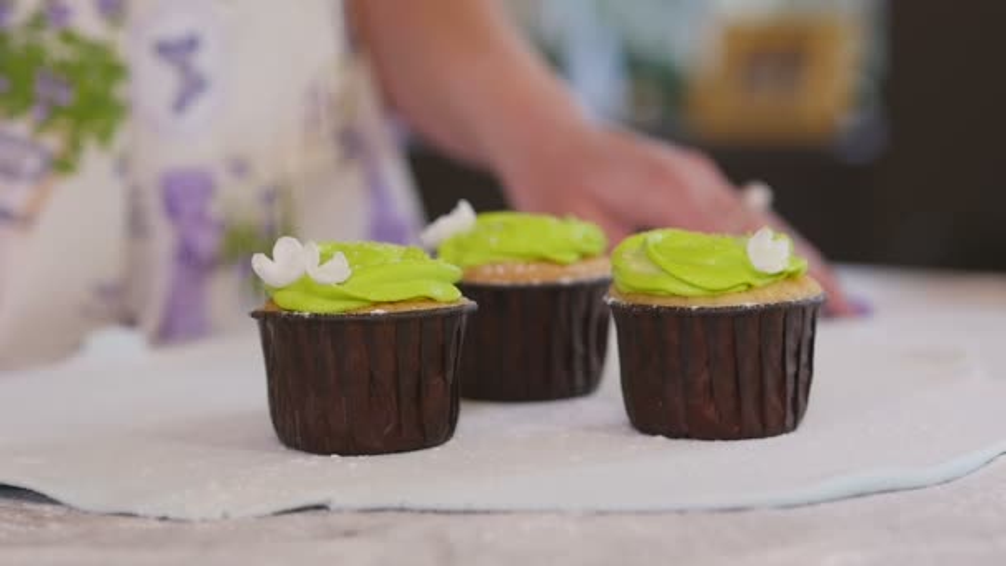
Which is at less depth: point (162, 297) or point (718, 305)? point (718, 305)
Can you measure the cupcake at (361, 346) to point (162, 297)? 312 mm
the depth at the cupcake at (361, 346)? 661 mm
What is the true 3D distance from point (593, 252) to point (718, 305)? 116 mm
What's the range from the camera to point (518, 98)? 985 mm
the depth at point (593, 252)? 783 mm
